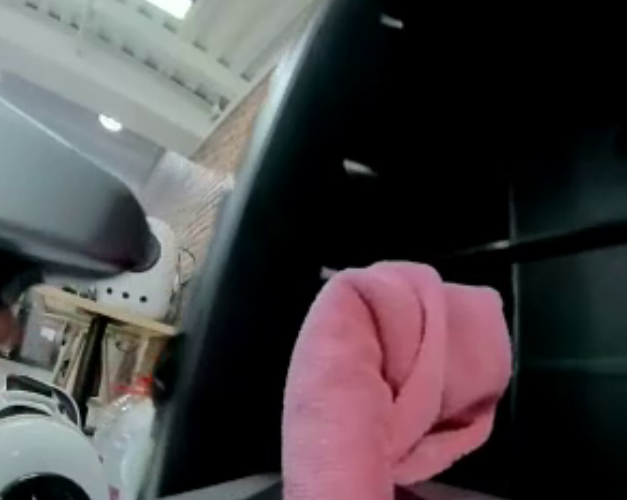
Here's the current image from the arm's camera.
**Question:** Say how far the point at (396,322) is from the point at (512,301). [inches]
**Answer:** 11.8in.

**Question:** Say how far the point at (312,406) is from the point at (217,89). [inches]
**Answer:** 122.0in.

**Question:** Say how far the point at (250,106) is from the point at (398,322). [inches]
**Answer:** 84.0in.

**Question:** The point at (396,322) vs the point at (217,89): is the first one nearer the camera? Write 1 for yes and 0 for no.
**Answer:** 1

